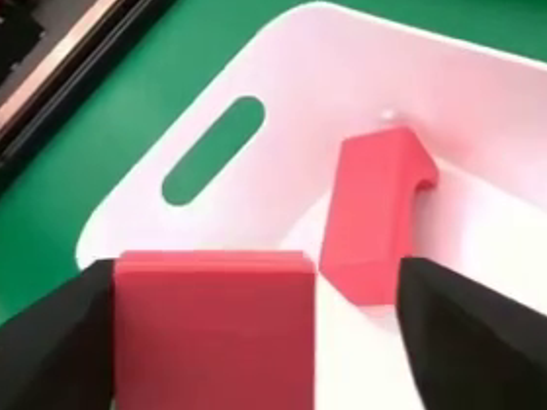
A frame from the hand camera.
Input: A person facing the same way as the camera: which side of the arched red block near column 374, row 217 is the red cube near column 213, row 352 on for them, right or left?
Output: left
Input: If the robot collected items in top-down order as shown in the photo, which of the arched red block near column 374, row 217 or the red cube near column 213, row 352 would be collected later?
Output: the red cube
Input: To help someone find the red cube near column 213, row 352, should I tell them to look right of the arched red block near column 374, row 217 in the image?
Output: no
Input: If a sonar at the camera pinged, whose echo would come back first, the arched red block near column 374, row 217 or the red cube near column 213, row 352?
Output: the red cube
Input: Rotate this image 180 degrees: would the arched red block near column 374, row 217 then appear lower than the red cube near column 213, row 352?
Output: yes
